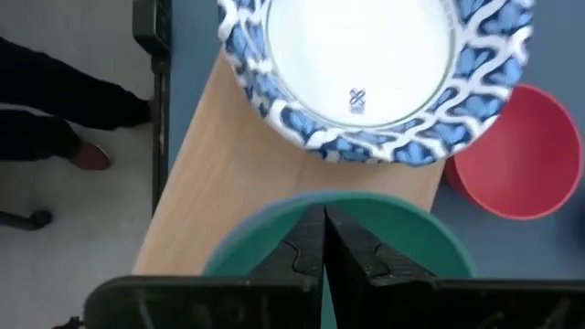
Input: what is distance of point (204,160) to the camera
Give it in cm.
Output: 22.1
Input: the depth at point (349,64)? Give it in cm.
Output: 19.8
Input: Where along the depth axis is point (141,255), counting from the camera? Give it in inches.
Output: 8.4
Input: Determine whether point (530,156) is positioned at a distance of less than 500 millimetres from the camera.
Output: yes
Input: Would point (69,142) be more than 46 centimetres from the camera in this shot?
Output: yes
